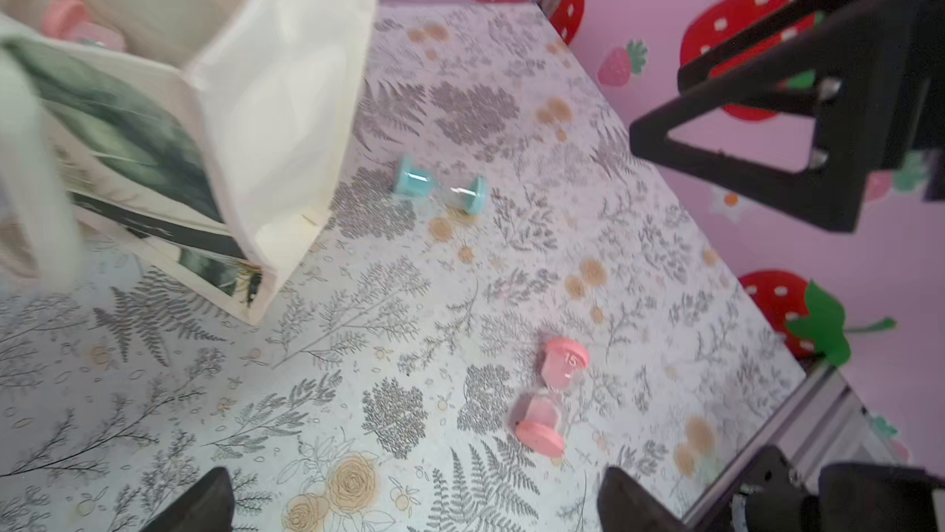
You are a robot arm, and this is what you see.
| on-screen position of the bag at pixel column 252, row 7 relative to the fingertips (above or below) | Above. |
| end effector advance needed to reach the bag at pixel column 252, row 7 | 9.0 cm. |
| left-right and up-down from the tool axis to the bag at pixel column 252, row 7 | Left by 5.8 cm, then up by 10.4 cm. |
